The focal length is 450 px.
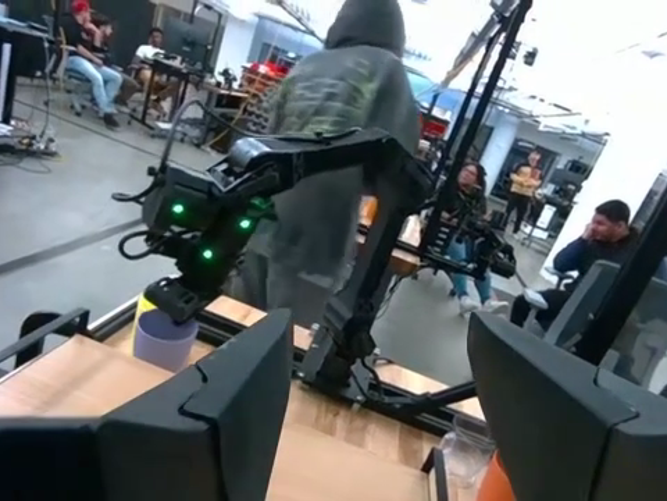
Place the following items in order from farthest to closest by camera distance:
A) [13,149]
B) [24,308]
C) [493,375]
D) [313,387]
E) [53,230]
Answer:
[13,149]
[53,230]
[24,308]
[313,387]
[493,375]

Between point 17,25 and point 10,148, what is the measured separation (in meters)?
0.947

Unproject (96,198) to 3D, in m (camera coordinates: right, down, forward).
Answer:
(-1.843, -0.405, 3.546)

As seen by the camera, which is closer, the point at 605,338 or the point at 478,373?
the point at 478,373

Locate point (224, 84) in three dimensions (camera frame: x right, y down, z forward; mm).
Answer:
(-1252, -1910, 5218)

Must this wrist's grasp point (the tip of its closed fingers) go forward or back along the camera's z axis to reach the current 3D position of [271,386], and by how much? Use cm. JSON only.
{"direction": "back", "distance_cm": 2.2}

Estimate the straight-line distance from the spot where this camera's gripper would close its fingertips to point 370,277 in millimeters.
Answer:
612

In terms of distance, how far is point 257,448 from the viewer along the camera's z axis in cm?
7.9

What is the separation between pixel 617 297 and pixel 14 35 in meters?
4.367

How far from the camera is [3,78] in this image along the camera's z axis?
11.827 feet

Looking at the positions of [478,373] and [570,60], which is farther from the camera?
[570,60]

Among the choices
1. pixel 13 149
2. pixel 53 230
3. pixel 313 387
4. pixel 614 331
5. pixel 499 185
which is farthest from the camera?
pixel 499 185

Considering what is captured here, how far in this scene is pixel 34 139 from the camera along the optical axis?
3879mm

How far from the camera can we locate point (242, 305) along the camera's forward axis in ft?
3.207

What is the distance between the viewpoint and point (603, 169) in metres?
4.376

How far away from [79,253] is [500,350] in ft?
10.014

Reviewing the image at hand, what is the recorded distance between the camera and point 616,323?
664 mm

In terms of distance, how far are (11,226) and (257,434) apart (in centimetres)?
329.2

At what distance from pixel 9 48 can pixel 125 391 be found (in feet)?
13.864

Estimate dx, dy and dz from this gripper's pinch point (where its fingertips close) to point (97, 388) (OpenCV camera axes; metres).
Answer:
(-0.239, 0.113, 0.324)

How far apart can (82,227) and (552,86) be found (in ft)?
14.697

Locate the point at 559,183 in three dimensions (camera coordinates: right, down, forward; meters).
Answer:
(2.454, -0.731, 4.795)

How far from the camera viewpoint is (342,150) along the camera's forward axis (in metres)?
0.603

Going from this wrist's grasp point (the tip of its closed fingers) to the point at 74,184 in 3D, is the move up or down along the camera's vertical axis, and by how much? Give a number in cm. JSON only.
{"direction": "up", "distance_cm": 54.8}

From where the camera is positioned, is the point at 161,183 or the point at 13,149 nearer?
the point at 161,183

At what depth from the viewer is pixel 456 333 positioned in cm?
333.7

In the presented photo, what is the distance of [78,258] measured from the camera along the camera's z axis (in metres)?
2.664
